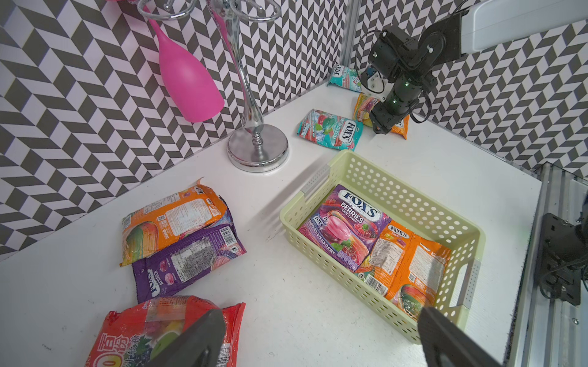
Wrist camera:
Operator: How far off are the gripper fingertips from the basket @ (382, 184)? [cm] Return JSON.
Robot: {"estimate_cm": 35.6}
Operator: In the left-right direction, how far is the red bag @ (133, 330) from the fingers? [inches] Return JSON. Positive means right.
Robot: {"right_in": -8.7}
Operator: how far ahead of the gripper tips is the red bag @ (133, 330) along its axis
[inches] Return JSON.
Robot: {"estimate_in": 3.7}
